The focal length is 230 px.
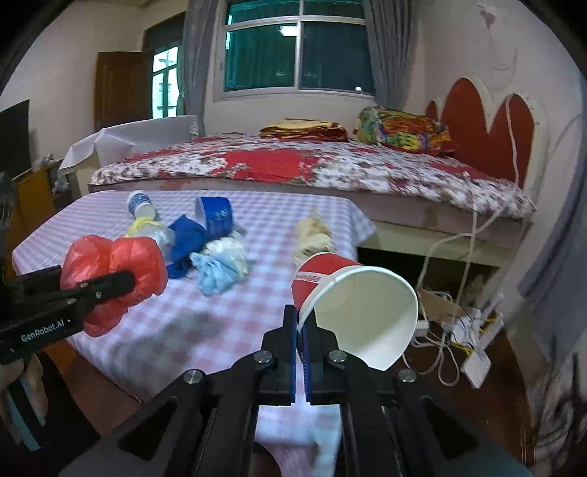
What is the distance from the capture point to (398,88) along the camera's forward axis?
4.897 feet

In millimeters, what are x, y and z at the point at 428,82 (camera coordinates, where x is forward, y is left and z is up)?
(1342, -1209, 1565)

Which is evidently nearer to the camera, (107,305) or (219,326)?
(107,305)

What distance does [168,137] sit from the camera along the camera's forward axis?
137.1 centimetres

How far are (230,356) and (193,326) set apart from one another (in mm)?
61

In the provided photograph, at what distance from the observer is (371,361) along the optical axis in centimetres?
13.5

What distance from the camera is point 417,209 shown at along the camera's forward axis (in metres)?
0.579

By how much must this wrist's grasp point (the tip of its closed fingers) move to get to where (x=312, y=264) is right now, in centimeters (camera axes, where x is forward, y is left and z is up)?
(2.8, -1.0, 2.9)

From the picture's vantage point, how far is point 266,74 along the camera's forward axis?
1.751m

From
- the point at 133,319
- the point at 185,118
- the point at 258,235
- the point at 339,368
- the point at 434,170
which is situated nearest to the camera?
the point at 339,368

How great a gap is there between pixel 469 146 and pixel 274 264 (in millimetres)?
1245

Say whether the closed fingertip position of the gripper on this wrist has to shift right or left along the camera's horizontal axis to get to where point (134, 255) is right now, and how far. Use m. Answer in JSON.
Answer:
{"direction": "left", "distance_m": 0.128}

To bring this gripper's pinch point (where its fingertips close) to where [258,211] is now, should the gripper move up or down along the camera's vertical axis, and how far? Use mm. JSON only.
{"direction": "up", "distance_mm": 127}

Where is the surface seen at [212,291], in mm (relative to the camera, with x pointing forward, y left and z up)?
(265, 104, -48)

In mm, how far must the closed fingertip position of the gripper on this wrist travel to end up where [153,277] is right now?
118

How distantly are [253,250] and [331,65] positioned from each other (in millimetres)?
2257

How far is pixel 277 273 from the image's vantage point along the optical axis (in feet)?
1.001

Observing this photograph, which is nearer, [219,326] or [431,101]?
[219,326]

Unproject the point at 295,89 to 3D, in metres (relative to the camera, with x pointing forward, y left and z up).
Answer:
(1.786, 0.002, 1.603)

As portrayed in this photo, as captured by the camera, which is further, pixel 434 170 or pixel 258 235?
pixel 434 170

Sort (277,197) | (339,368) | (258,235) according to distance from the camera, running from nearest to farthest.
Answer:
(339,368) → (258,235) → (277,197)

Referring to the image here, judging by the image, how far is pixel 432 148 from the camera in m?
1.064

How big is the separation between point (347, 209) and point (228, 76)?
234.8 cm

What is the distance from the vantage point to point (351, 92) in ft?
5.693

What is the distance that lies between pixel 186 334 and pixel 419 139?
1439 millimetres

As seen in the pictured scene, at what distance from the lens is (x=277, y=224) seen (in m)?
0.431

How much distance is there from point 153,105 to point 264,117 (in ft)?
5.710
